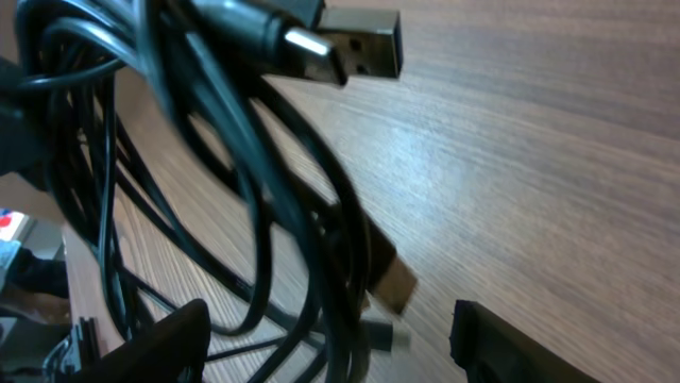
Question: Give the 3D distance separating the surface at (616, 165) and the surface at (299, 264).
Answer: Roughly 237 millimetres.

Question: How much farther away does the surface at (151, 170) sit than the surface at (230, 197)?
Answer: Just about 176 millimetres.

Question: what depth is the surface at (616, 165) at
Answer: Roughly 189 millimetres.

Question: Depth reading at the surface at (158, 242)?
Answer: Depth: 486 millimetres.

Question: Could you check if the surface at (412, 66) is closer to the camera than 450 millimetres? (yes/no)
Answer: yes

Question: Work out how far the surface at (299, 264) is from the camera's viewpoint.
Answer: Depth: 308 millimetres.

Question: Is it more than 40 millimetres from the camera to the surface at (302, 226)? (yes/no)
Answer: yes

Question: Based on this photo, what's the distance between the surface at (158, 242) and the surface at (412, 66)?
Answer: About 410 millimetres, straight-line.

